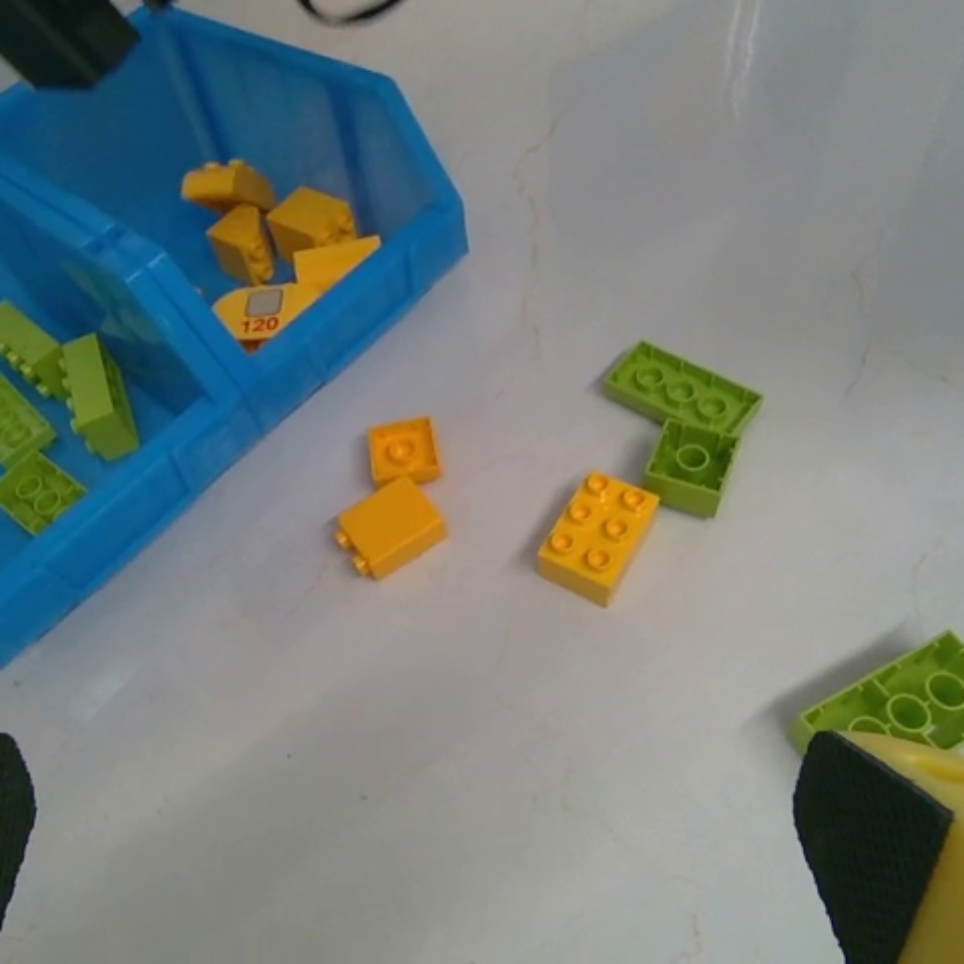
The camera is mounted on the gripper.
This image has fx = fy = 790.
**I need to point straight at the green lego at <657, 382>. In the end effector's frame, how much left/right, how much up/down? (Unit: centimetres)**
Right 12.0cm, down 4.8cm.

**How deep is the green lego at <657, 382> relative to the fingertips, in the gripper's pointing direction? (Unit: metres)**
0.289m.

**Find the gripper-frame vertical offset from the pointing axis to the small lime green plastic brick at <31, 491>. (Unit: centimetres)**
Down 10.1cm.

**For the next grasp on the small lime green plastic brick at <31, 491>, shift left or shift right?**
Left.

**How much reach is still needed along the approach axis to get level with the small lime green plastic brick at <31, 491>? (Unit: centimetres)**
27.7cm.

